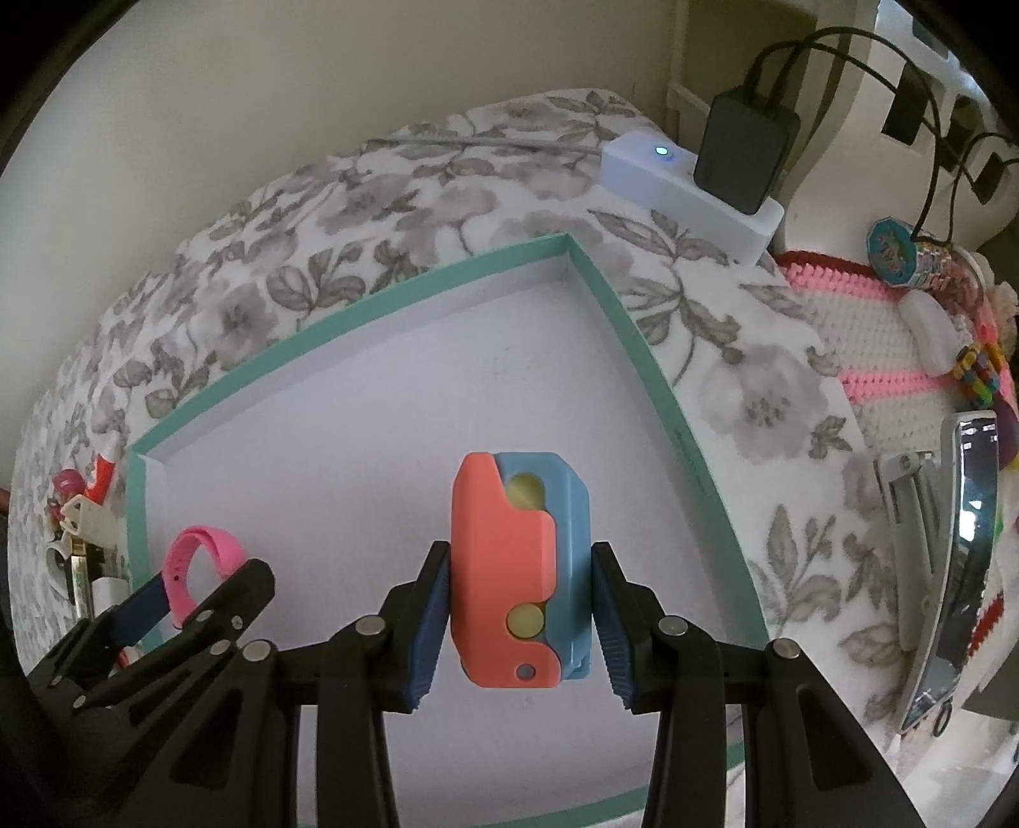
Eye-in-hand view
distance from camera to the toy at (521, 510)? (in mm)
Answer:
About 110 millimeters.
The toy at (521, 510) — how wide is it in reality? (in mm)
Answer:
About 39 millimeters.
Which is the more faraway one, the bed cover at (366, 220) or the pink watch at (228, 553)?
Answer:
The bed cover.
